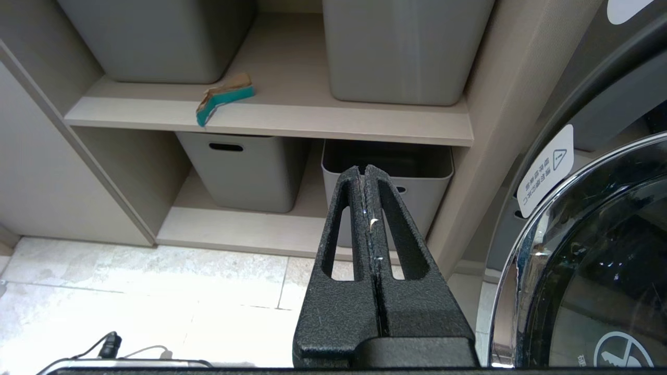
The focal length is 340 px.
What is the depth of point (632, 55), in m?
0.238
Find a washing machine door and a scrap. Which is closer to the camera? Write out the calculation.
Washing machine door: at (593, 270), depth ≈ 27.8 cm
Scrap: at (223, 98), depth ≈ 61.2 cm
Compare the depths: 27.8 < 61.2
Closer: washing machine door
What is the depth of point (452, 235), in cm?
66.5
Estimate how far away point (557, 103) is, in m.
0.327
